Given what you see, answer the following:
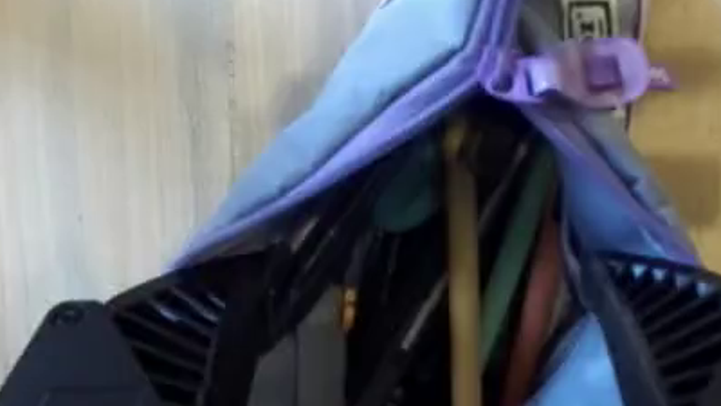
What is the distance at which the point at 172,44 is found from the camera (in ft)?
0.875

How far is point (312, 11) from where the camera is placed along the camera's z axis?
259 mm

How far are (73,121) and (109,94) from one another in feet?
0.060

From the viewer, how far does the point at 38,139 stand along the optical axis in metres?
0.276

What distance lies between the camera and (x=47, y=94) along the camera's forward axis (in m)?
0.274

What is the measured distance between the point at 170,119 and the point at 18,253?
0.270 ft

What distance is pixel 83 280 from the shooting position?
276 mm

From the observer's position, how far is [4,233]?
0.916 feet

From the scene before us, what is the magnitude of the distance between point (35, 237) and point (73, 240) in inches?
0.61

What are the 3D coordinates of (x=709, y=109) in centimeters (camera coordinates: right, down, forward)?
(13.3, -3.6, 24.1)

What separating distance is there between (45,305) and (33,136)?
0.223ft

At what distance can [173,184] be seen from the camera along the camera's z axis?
269mm

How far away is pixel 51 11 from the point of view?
27.2 centimetres

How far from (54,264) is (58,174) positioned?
3.6 cm

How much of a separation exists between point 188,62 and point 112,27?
3.2cm

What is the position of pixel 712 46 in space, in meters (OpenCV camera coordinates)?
(0.134, -0.060, 0.240)

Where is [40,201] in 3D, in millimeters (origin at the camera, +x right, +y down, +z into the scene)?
(-126, 0, 277)

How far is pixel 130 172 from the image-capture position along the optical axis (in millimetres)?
271
